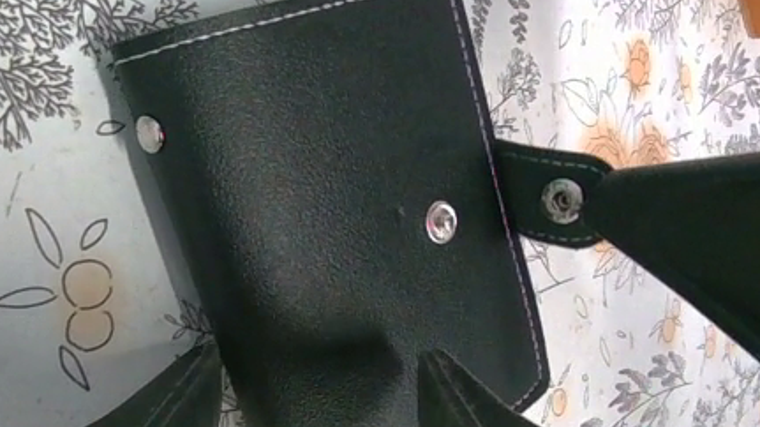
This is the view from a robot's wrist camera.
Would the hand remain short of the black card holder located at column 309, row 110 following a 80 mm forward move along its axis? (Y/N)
N.

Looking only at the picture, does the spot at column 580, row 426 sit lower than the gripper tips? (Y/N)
Y.

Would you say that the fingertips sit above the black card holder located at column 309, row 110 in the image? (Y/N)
N.

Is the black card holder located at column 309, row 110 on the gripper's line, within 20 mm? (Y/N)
N.

